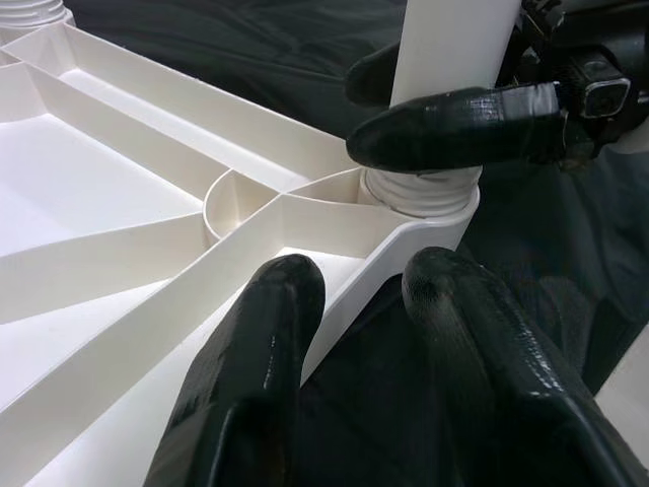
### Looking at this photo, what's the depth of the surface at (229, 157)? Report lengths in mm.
247 millimetres

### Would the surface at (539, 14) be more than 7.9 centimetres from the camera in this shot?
yes

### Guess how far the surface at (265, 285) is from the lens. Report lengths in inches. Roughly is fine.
3 inches

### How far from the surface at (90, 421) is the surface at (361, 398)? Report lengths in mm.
92 millimetres

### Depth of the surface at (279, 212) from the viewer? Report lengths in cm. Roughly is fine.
18 centimetres

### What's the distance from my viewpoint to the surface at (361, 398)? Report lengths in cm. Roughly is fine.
15 centimetres

